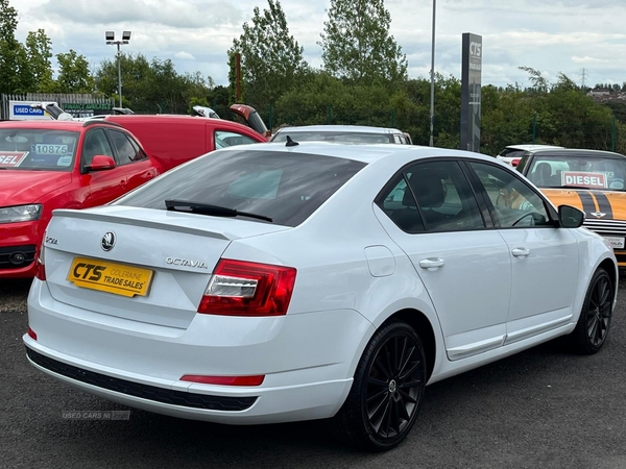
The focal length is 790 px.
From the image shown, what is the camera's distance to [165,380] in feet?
11.2

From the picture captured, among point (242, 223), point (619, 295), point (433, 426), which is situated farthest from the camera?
point (619, 295)

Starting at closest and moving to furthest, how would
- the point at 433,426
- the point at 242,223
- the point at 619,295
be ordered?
1. the point at 242,223
2. the point at 433,426
3. the point at 619,295

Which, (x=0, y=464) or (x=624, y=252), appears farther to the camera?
(x=624, y=252)

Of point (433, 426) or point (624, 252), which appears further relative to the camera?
point (624, 252)

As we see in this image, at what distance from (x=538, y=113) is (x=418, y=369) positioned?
30.8 m

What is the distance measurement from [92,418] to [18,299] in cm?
358

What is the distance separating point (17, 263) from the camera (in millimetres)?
7164

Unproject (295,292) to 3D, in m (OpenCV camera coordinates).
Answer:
(-0.07, 0.25, 3.44)

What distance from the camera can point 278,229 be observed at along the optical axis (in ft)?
12.0

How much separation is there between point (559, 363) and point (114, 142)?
570cm

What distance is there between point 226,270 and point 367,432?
112cm

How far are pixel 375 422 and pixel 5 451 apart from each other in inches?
72.3

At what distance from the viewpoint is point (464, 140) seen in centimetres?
1628

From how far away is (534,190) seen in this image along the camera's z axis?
5.47 meters

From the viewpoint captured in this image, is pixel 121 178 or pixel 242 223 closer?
pixel 242 223

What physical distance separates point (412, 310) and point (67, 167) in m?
5.10

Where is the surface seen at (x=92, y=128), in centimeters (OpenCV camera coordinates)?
(-248, -119, 893)

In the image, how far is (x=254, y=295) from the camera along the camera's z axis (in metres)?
3.37

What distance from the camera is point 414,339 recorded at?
4105mm

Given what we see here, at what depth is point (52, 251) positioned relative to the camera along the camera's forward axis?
397cm

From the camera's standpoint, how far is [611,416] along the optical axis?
466 centimetres

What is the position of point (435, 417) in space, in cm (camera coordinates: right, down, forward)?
(71, 106, 458)
